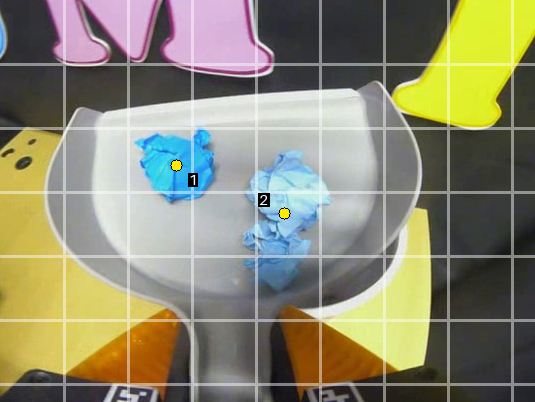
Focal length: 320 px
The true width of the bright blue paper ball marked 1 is 42 mm.
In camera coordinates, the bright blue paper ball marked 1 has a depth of 183 mm.
